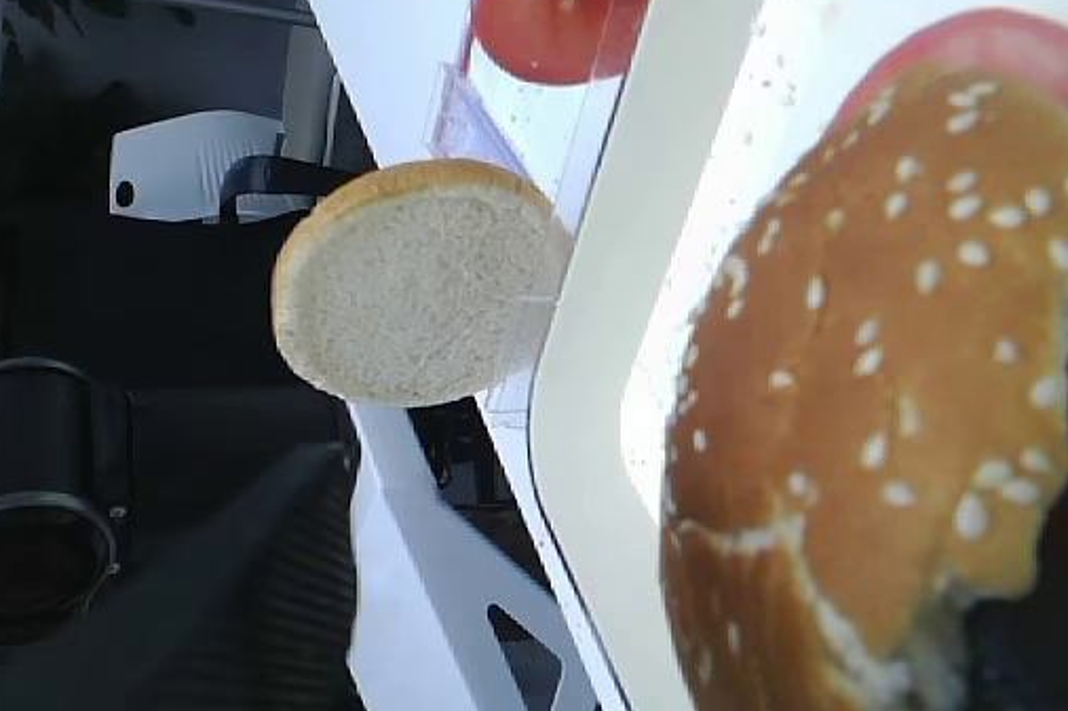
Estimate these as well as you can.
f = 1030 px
how wide would u say the plain sesame bun located at (408, 279) is -> Roughly 0.074 m.
the depth at the plain sesame bun located at (408, 279)? -> Roughly 0.284 m.
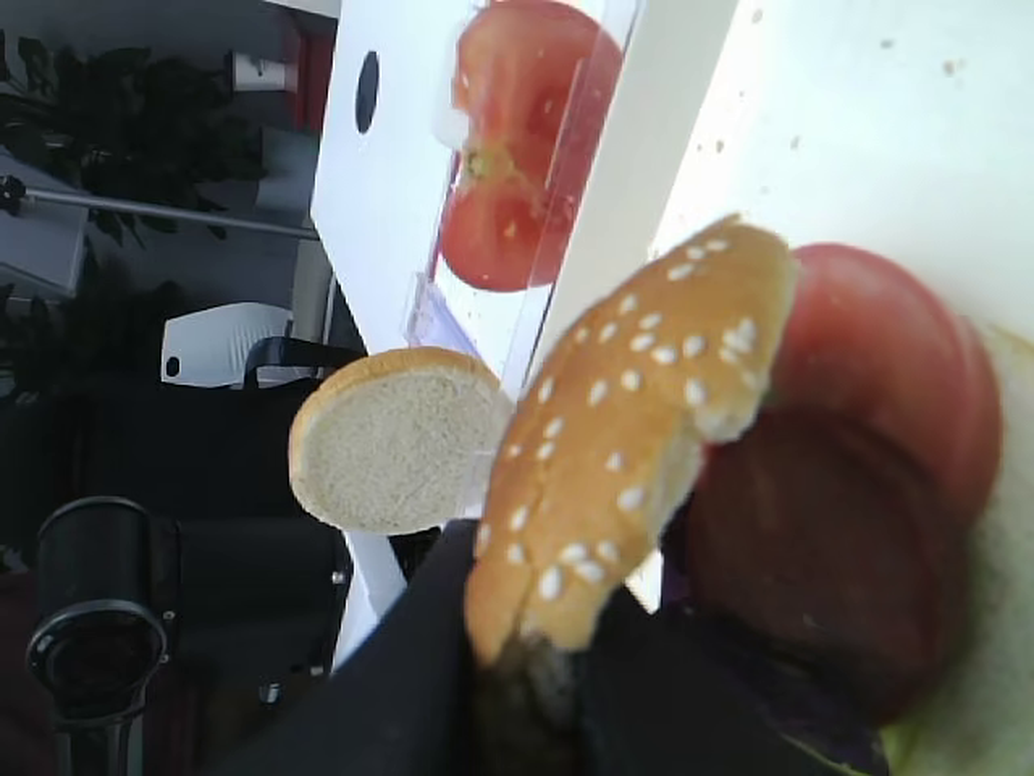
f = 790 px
how wide would u say the pale bottom bun located at (393, 435) is -> Roughly 0.069 m.
the depth at the plain sesame bun located at (655, 379)? -> Roughly 0.079 m.
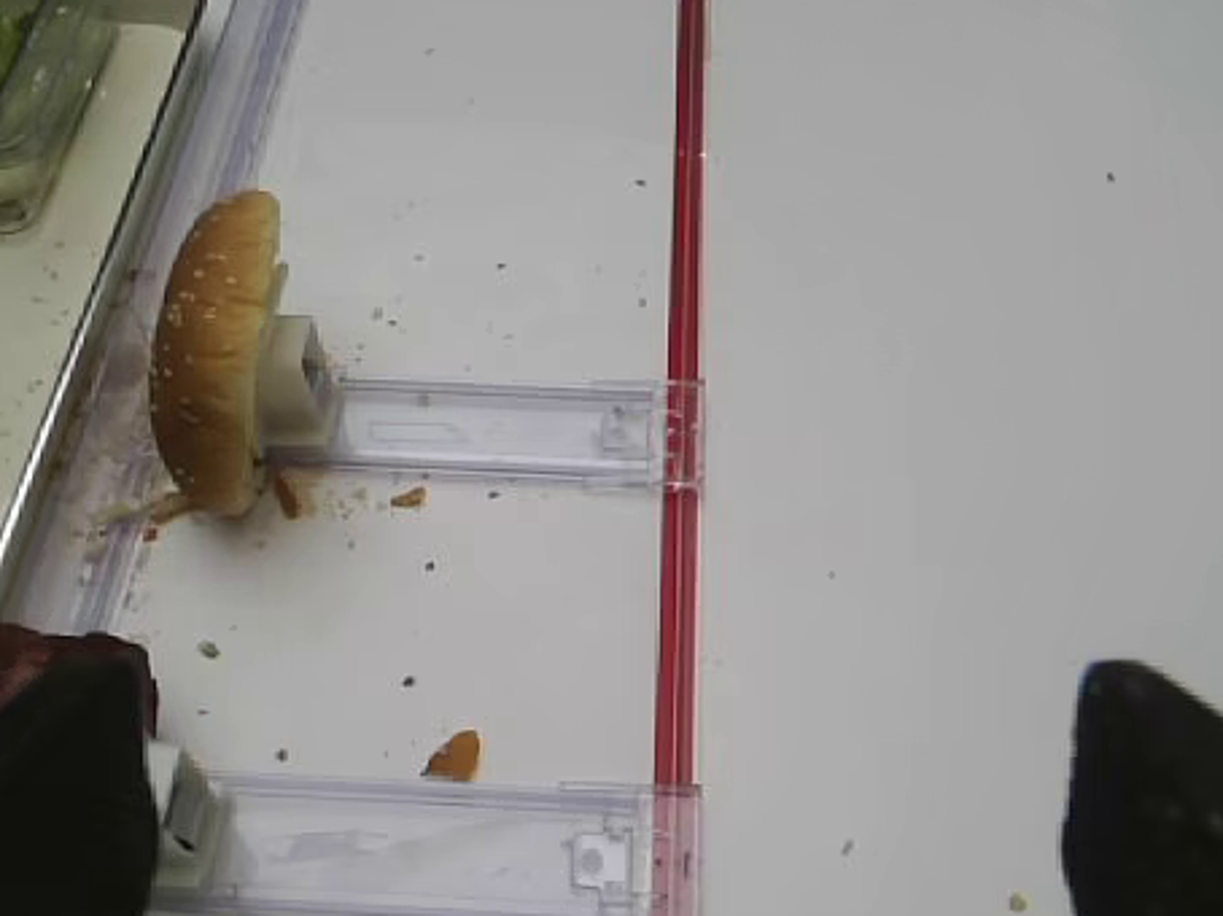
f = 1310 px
the depth at the unpatched bun located at (222, 286)? -> Roughly 0.343 m.
